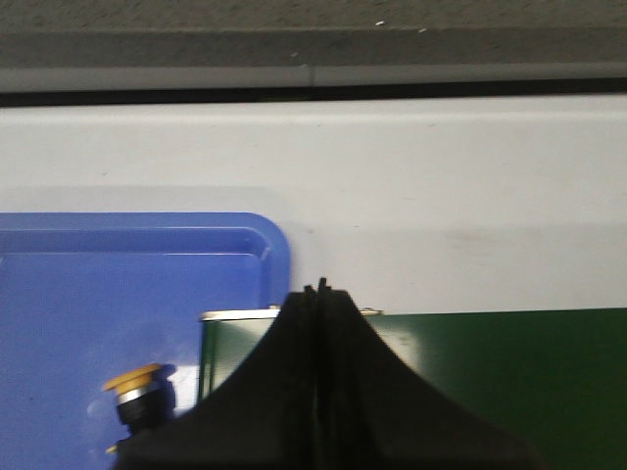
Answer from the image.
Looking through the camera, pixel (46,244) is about 360mm away.
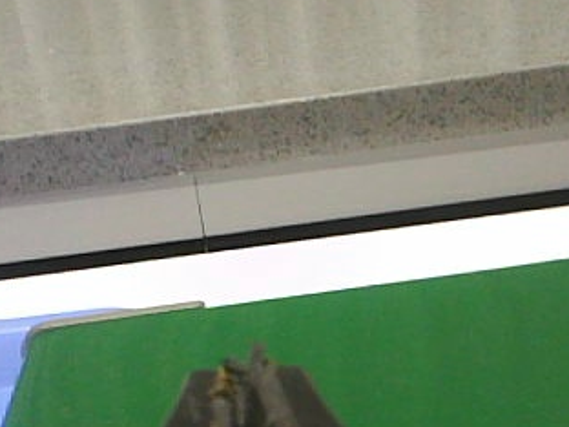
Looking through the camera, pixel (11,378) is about 455mm away.
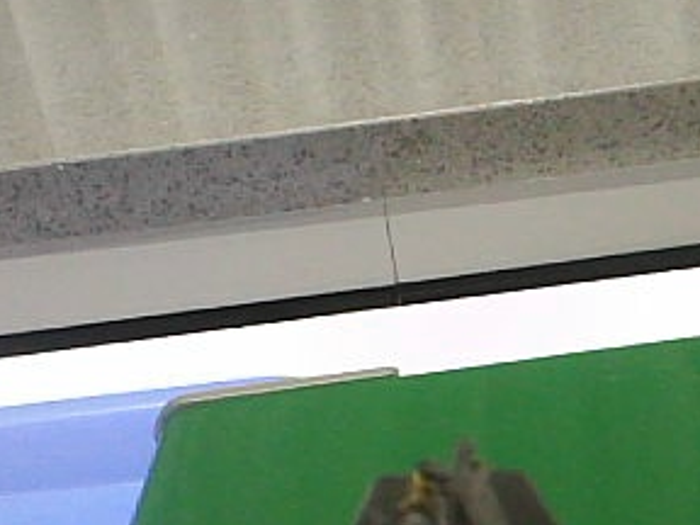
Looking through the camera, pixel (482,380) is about 372mm away.
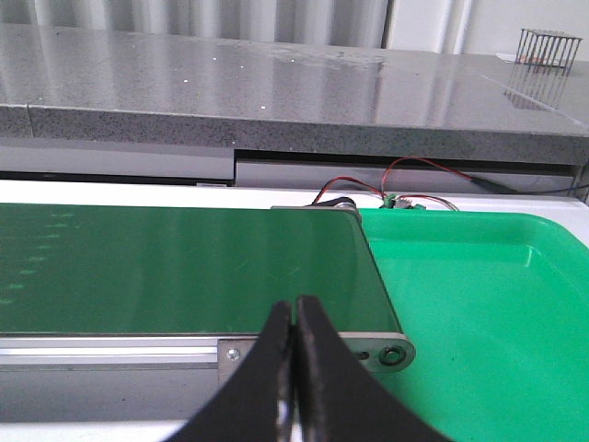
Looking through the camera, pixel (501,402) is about 309mm away.
